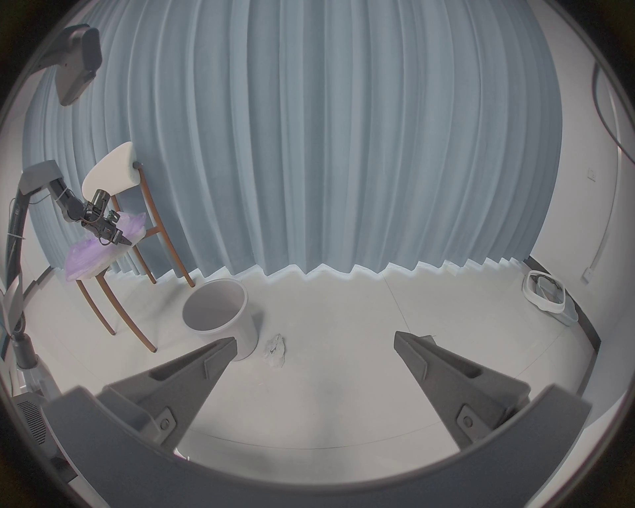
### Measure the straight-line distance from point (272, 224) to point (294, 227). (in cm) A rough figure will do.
~11 cm

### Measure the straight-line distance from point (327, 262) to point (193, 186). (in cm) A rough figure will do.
~78 cm

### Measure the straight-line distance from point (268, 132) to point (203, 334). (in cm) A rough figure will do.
~72 cm

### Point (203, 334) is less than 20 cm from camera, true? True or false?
False

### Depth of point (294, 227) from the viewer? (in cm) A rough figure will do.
It's 83 cm away.

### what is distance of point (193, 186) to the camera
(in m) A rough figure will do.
The depth is 0.65 m.

